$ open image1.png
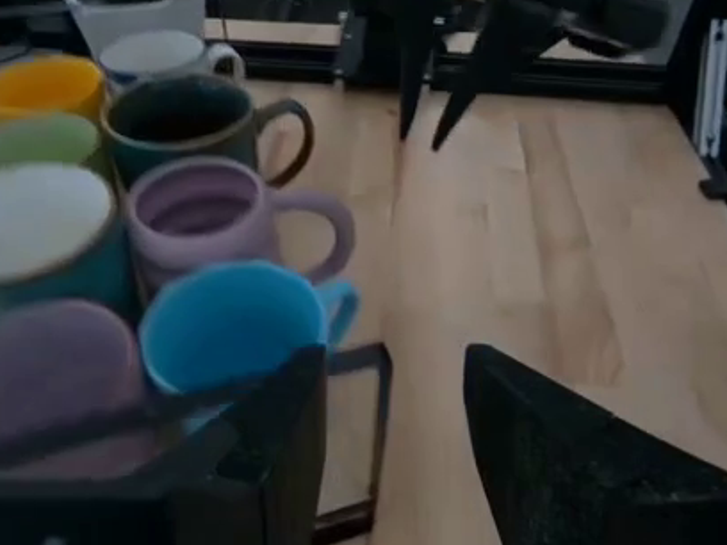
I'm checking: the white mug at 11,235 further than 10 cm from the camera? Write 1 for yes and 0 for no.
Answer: 1
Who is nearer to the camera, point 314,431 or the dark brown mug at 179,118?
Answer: That's point 314,431.
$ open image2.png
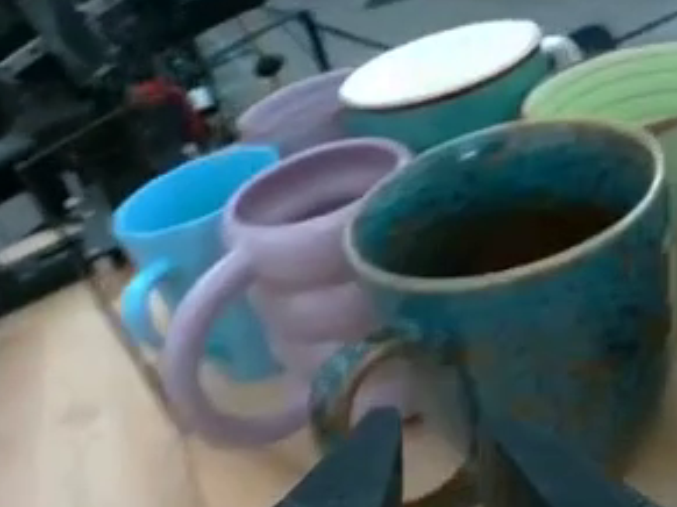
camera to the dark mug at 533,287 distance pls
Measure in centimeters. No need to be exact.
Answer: I'd say 20 cm.
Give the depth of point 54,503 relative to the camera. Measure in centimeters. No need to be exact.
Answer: Roughly 44 cm.
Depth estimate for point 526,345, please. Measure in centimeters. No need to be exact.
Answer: The depth is 21 cm.
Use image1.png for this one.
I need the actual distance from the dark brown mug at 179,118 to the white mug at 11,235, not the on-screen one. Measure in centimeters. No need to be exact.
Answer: I get 17 cm.
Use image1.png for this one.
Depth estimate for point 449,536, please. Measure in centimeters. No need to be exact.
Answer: About 35 cm from the camera.
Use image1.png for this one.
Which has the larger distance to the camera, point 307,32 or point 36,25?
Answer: Point 36,25 is deeper.
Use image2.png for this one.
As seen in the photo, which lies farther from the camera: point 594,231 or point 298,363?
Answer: Looks like point 298,363.
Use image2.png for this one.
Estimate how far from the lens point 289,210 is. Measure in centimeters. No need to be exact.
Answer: 35 cm or so.
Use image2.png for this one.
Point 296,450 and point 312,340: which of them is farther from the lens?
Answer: That would be point 296,450.
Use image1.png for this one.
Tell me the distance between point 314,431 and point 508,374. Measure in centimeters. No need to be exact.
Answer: I get 3 cm.
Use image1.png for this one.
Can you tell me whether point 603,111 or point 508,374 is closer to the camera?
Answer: Going with point 508,374.
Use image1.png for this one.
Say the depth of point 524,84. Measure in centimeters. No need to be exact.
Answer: It's 74 cm away.
